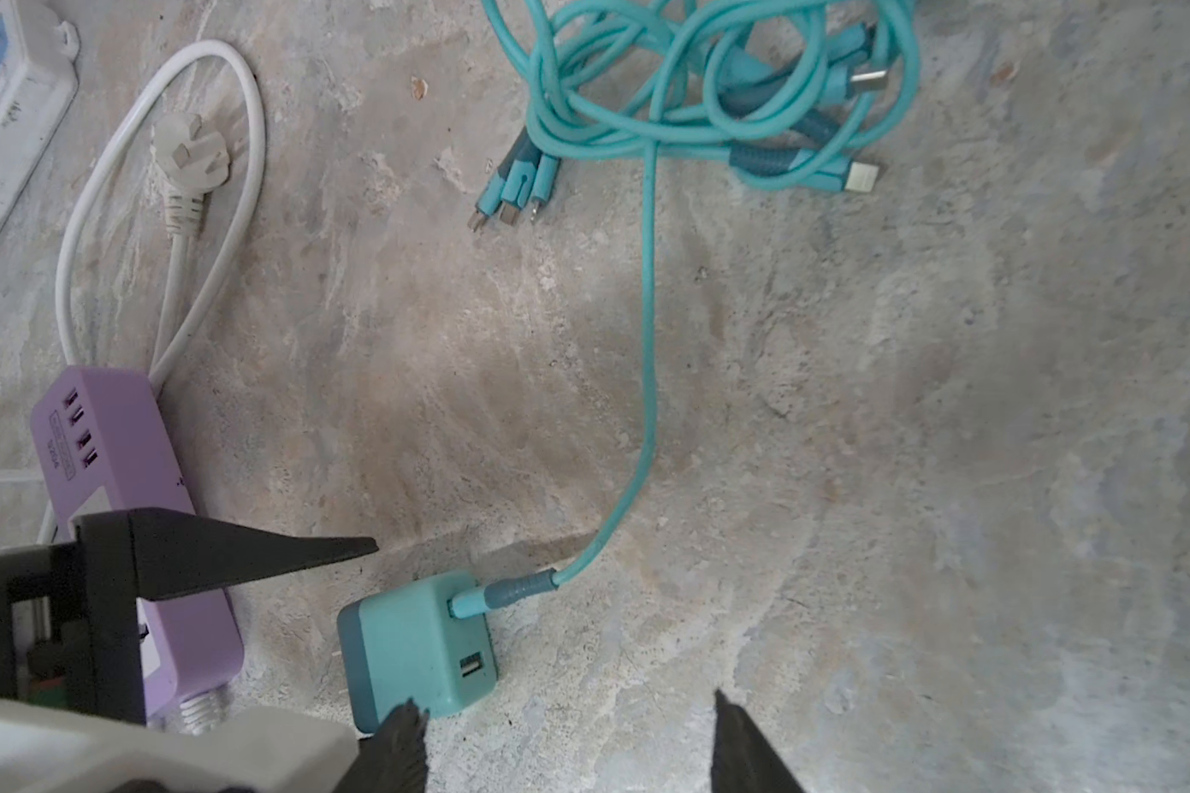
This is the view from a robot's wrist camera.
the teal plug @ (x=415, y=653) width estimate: 5.1 centimetres
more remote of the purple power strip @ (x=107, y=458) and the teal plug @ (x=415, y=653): the purple power strip
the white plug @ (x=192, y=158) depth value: 28.9 centimetres
